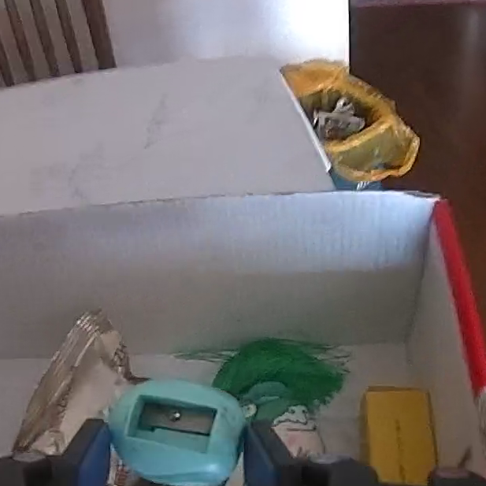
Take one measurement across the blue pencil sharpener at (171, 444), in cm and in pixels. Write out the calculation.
Real size ~ 2.7 cm
Edge pixels: (163, 485), (184, 381)
Size in pixels = sqrt((184 - 163)**2 + (485 - 381)**2) = 106 px
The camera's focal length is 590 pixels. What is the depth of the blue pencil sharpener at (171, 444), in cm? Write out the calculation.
Depth = focal length * real size / size in pixels = 590 * 2.7 / 106 = 15.0 cm
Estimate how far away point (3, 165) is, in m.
0.474
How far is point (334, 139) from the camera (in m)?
1.195
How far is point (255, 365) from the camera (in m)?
0.294
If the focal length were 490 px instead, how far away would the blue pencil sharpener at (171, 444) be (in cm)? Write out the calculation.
Depth = focal length * real size / size in pixels = 490 * 2.7 / 106 = 12.5 cm
